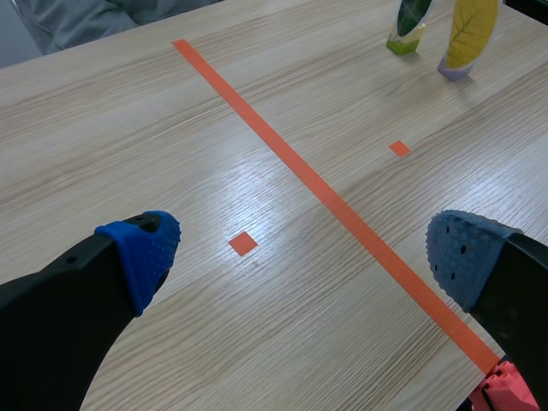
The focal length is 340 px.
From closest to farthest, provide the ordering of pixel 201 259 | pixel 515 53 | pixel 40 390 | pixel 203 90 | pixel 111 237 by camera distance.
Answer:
pixel 40 390
pixel 111 237
pixel 201 259
pixel 203 90
pixel 515 53

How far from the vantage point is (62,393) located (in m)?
0.07

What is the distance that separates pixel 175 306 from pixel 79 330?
22.0cm

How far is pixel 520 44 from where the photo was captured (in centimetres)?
51.3

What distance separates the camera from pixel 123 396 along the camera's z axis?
0.25 m

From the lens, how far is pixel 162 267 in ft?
0.33

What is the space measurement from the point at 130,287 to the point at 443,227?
9.0 cm

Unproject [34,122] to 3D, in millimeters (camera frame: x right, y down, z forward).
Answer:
(-278, -104, 382)

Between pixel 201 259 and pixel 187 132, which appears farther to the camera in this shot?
pixel 187 132

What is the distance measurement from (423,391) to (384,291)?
82mm

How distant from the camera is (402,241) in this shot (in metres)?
0.33

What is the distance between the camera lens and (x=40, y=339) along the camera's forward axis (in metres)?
0.07

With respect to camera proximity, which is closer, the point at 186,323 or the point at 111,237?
the point at 111,237

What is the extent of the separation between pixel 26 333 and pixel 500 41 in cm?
66.4

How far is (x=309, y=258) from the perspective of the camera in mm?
313

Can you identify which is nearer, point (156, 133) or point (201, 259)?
point (201, 259)

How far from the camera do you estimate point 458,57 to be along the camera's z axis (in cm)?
43.8

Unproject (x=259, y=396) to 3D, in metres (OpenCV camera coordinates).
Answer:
(-0.014, 0.139, 0.252)

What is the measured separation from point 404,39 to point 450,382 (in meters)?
0.44

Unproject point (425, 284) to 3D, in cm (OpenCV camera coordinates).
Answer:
(13.5, 6.6, 30.5)

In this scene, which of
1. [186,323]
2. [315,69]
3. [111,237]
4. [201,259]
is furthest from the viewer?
[315,69]

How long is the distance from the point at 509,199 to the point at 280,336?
0.941 ft

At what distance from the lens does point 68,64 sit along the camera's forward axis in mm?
435
